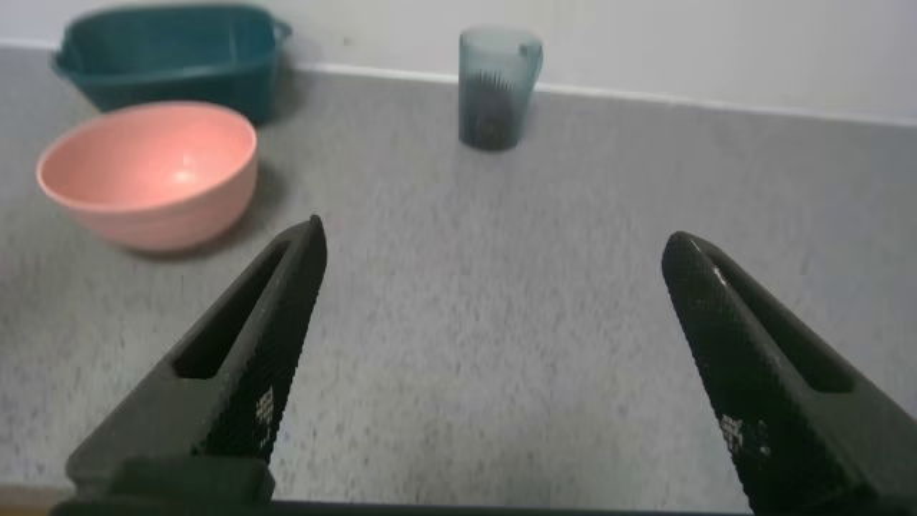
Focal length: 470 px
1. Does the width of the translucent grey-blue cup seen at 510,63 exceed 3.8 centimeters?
yes
